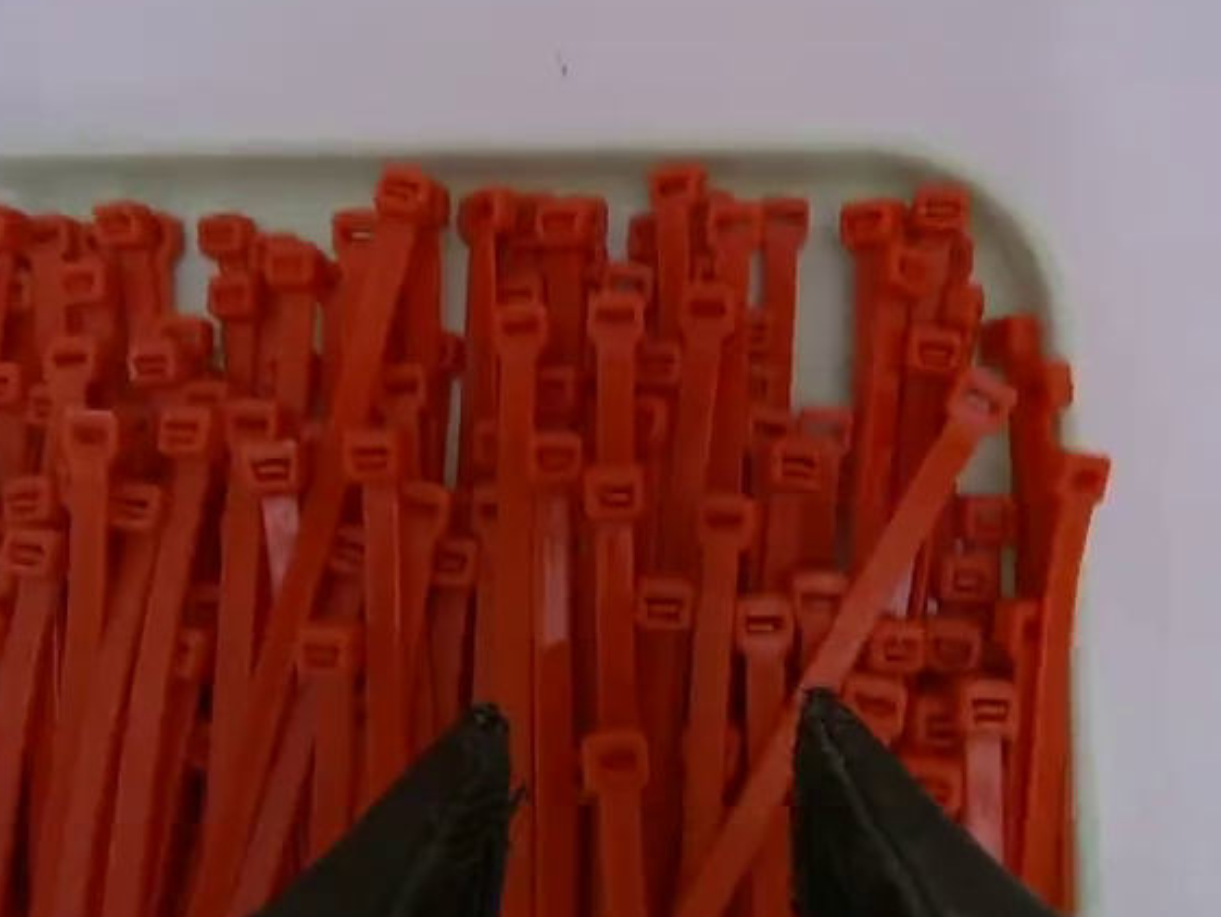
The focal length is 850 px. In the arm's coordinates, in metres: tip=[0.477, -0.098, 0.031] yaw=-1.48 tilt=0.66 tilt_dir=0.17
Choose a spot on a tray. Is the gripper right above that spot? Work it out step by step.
Tray: pixel (263, 168)
Spot straight below the gripper: (668, 701)
Gap right in the image: about -0.076 m
Gap up in the image: about 0.096 m
Image right, in the arm's axes = (cos(yaw), sin(yaw)) = (cos(-1.48), sin(-1.48)) = (0.091, -0.996)
Image up, in the arm's axes = (-sin(yaw), cos(yaw)) = (0.996, 0.091)
Move = gap right * image right + gap up * image up = -0.076 * (0.091, -0.996) + 0.096 * (0.996, 0.091) = (0.089, 0.084) m
New position = tip + move = (0.477, -0.098) + (0.089, 0.084) = (0.566, -0.014) m
Distance to move = sqrt(0.089^2 + 0.084^2) = 0.122 m
Lined up (within 0.02 m)? 0.122 >= 0.02, so no
